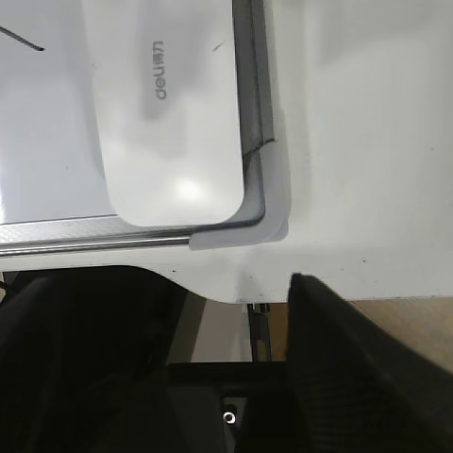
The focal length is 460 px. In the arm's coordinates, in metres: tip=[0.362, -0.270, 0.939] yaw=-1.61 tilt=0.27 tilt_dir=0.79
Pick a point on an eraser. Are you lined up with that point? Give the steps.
Eraser: at (169, 105)
Going straight down, the gripper lands at: (206, 221)
Gap right in the picture: about -0.016 m
Gap up in the picture: about 0.049 m
Picture right, in the arm's axes = (cos(yaw), sin(yaw)) = (cos(-1.61), sin(-1.61)) = (-0.039, -0.999)
Picture up, in the arm's axes = (-sin(yaw), cos(yaw)) = (0.999, -0.039)
Move = gap right * picture right + gap up * picture up = -0.016 * (-0.039, -0.999) + 0.049 * (0.999, -0.039) = (0.050, 0.014) m
Target = tip + move = (0.362, -0.270) + (0.050, 0.014) = (0.412, -0.256) m
Length of the move = sqrt(0.050^2 + 0.014^2) = 0.052 m
Lined up (within 0.02 m)? 0.052 >= 0.02, so no
